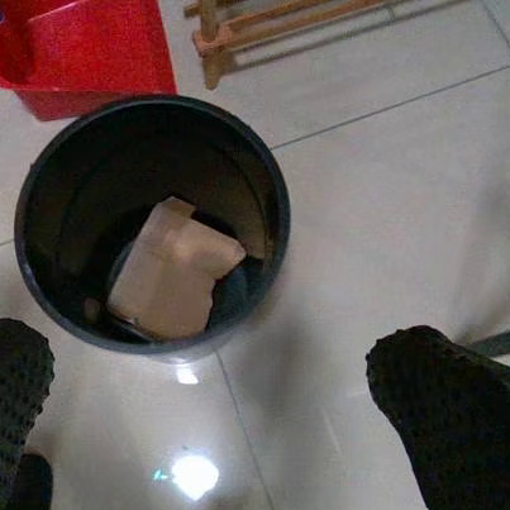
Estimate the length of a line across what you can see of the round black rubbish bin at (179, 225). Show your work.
Real size ≈ 24.1 cm
Endpoints: (17, 225), (289, 225)
Apparent size = 289 - 17 = 272 px
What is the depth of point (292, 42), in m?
0.726
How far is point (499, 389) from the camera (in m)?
0.071
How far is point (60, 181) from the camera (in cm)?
51.4
